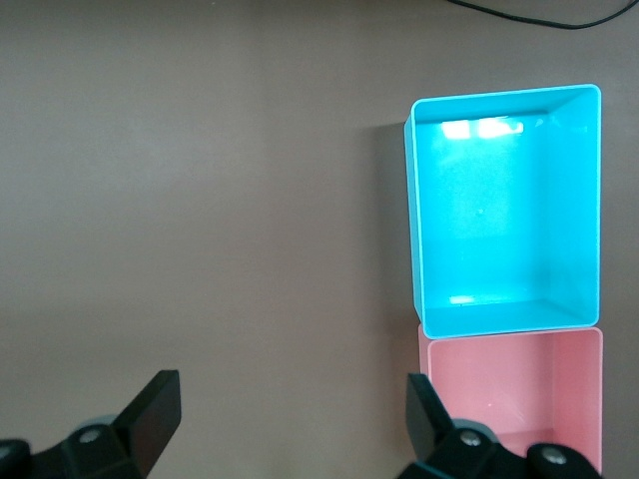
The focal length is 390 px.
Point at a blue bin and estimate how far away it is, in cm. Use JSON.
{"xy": [504, 170], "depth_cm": 59.6}
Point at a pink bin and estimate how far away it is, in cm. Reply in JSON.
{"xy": [529, 384], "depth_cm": 63.2}
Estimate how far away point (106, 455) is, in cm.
9.8
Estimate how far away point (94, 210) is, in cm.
61.4
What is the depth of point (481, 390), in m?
0.635
